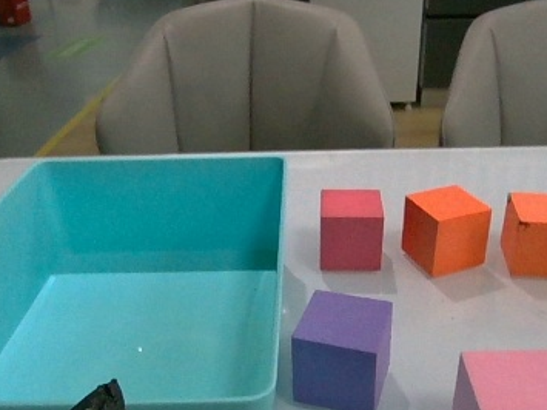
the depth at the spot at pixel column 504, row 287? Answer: Roughly 0.556 metres.
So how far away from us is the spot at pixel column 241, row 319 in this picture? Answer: Roughly 0.525 metres.
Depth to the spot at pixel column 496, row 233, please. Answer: Roughly 0.646 metres.
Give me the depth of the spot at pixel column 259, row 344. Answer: Roughly 0.496 metres.
